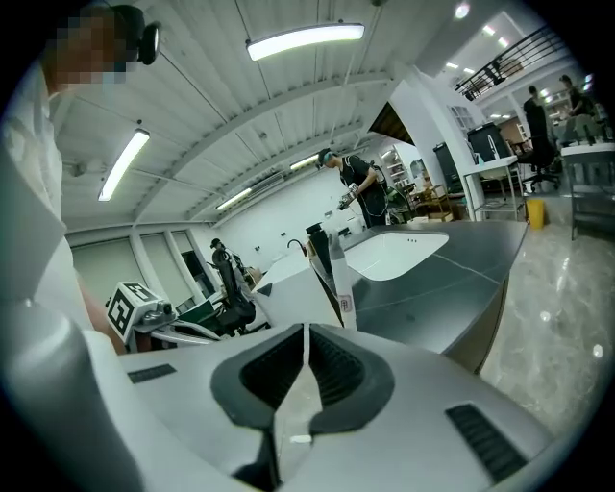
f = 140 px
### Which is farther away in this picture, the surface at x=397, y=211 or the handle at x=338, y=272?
surface at x=397, y=211

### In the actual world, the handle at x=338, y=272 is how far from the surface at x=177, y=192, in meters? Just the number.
3.645

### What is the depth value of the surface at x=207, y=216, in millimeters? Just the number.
3783

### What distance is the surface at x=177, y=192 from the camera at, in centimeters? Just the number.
226.3

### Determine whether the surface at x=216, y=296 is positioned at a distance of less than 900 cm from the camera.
Yep.

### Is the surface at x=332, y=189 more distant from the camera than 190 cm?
Yep.

